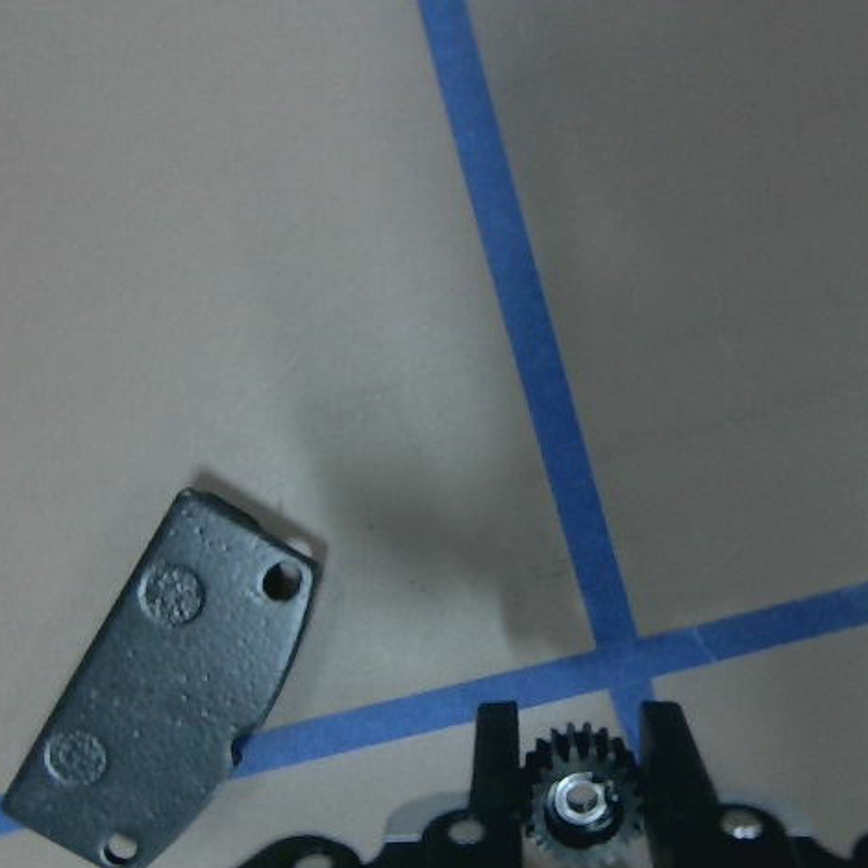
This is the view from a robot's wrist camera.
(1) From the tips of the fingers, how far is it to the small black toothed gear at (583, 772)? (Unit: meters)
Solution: 0.010 meters
